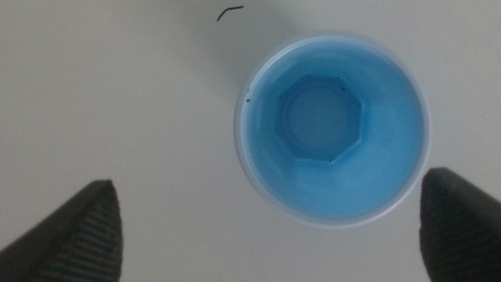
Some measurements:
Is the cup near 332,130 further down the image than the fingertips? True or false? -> false
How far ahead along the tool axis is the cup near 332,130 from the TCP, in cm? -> 12.5
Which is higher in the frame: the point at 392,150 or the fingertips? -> the point at 392,150
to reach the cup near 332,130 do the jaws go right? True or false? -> true
